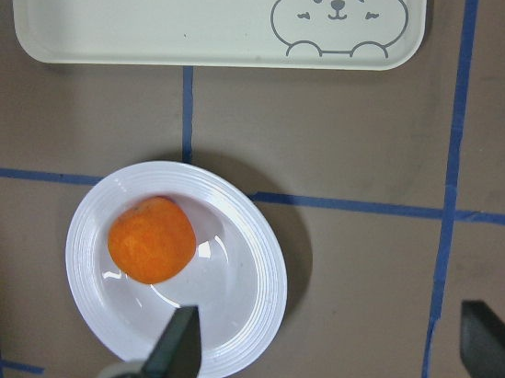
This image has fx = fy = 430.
**Swinging the camera left or right would put the orange at (152, 238) farther from the centre of view. Which is it?**
Right.

**To open up the sideways distance to the orange at (152, 238), should the arm shift left or right as seen by the wrist camera?**
Right.

